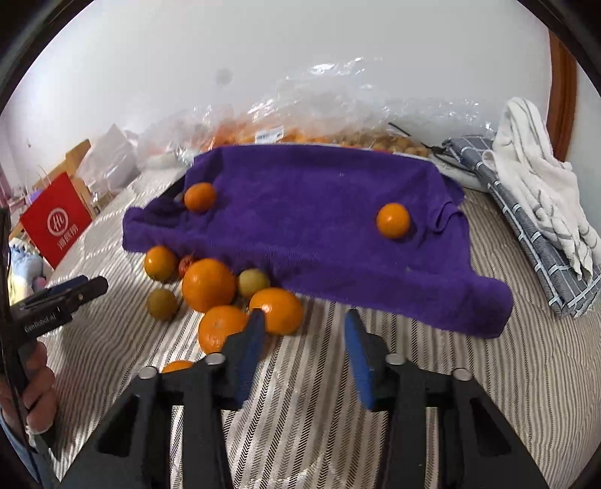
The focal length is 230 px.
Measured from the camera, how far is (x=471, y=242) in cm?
20.5

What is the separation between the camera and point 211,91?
0.403 metres

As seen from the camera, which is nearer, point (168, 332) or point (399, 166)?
point (168, 332)

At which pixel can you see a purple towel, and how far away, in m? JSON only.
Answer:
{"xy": [319, 226], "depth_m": 0.226}

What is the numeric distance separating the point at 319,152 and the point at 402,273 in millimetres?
224

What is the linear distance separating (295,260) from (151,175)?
17.04 inches

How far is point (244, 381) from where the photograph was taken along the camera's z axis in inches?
2.85

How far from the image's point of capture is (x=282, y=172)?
1.008 ft

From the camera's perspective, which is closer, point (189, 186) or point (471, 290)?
point (471, 290)

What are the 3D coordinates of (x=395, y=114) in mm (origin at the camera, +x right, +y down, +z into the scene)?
(140, -218, 290)

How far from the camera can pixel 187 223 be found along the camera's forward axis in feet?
0.802

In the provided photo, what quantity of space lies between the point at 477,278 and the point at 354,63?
0.366m

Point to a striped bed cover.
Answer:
[488, 376]

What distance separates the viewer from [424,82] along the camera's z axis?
10.47 inches

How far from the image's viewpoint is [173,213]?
251mm

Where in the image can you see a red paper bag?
[56,222]

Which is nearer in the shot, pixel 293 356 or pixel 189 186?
pixel 293 356

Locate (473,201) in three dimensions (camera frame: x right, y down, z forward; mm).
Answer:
(240, -78, 259)

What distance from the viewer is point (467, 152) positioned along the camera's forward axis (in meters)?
0.251

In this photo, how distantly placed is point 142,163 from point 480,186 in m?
0.657
